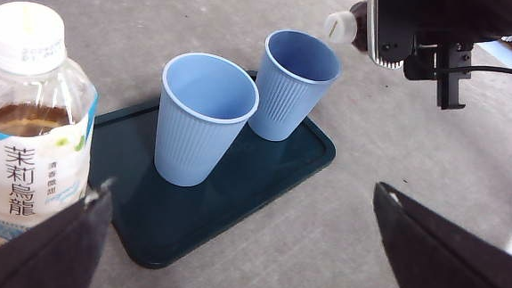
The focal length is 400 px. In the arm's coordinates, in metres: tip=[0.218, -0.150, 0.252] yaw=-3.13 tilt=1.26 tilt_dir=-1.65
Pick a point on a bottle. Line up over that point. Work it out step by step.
Bottle: at (26, 101)
Going straight down, the gripper lands: below the image
Error right in the image ≈ -0.091 m
Error up in the image ≈ 0.065 m
Image right, in the arm's axes = (cos(yaw), sin(yaw)) = (cos(-3.13), sin(-3.13)) = (-1.000, -0.012)
Image up, in the arm's axes = (-sin(yaw), cos(yaw)) = (0.012, -1.000)
Move = error right * image right + error up * image up = -0.091 * (-1.000, -0.012) + 0.065 * (0.012, -1.000) = (0.092, -0.064) m
Target = tip + move = (0.218, -0.150) + (0.092, -0.064) = (0.310, -0.214) m
Distance to move = sqrt(0.092^2 + (-0.064)^2) = 0.112 m
Lined up before the move (within 0.02 m)? 0.112 >= 0.02, so no
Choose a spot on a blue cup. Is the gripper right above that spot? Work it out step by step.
Blue cup: at (301, 67)
Going straight down, the gripper lands: below the image
Error right in the image ≈ 0.105 m
Error up in the image ≈ 0.304 m
Image right, in the arm's axes = (cos(yaw), sin(yaw)) = (cos(-3.13), sin(-3.13)) = (-1.000, -0.012)
Image up, in the arm's axes = (-sin(yaw), cos(yaw)) = (0.012, -1.000)
Move = error right * image right + error up * image up = 0.105 * (-1.000, -0.012) + 0.304 * (0.012, -1.000) = (-0.101, -0.305) m
Target = tip + move = (0.218, -0.150) + (-0.101, -0.305) = (0.117, -0.455) m
Distance to move = sqrt((-0.101)^2 + (-0.305)^2) = 0.321 m
Lined up (within 0.02 m)? 0.321 >= 0.02, so no
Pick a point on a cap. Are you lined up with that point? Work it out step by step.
Cap: at (24, 31)
Going straight down, the gripper lands: below the image
Error right in the image ≈ -0.093 m
Error up in the image ≈ 0.073 m
Image right, in the arm's axes = (cos(yaw), sin(yaw)) = (cos(-3.13), sin(-3.13)) = (-1.000, -0.012)
Image up, in the arm's axes = (-sin(yaw), cos(yaw)) = (0.012, -1.000)
Move = error right * image right + error up * image up = -0.093 * (-1.000, -0.012) + 0.073 * (0.012, -1.000) = (0.094, -0.072) m
Target = tip + move = (0.218, -0.150) + (0.094, -0.072) = (0.312, -0.222) m
Distance to move = sqrt(0.094^2 + (-0.072)^2) = 0.118 m
Lined up (within 0.02 m)? 0.118 >= 0.02, so no
